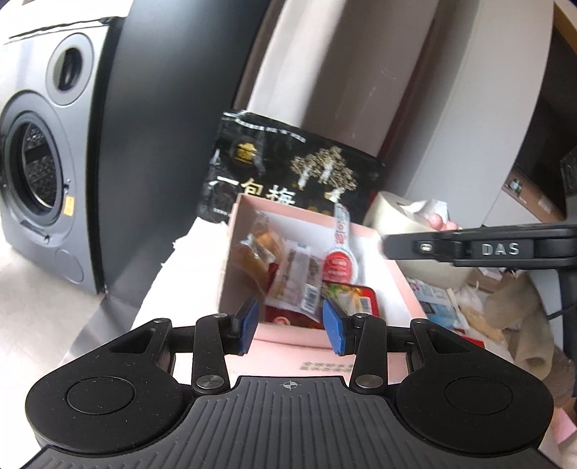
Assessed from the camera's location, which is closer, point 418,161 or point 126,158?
point 126,158

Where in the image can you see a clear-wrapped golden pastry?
(258, 249)

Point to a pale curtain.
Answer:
(324, 72)

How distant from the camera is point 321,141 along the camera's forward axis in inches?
13.75

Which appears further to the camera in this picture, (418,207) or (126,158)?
(126,158)

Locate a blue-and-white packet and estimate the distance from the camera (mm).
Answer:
[432, 299], 359 mm

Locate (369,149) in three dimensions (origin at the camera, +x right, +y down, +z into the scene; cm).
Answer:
(25.8, -28.9, 81.7)

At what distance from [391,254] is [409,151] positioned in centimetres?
103.0

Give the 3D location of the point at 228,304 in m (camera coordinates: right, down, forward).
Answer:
(-0.043, 0.046, 0.183)

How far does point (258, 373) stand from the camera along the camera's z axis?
0.632ft

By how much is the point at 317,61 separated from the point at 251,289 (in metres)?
0.356

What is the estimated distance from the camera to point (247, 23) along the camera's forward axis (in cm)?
35.8

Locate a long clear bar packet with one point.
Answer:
(301,274)

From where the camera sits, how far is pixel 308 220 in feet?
1.133

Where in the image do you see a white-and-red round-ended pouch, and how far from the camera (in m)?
(339, 258), 0.336 m

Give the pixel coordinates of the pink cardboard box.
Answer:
[400, 288]

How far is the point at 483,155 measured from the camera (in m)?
0.872

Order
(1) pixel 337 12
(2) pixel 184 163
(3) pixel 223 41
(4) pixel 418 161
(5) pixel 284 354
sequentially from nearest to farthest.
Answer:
1. (5) pixel 284 354
2. (1) pixel 337 12
3. (3) pixel 223 41
4. (2) pixel 184 163
5. (4) pixel 418 161

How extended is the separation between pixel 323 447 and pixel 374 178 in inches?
15.02

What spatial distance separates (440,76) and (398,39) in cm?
37.9

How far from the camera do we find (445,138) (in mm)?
871

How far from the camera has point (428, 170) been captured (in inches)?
37.06

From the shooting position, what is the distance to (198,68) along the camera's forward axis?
413 millimetres
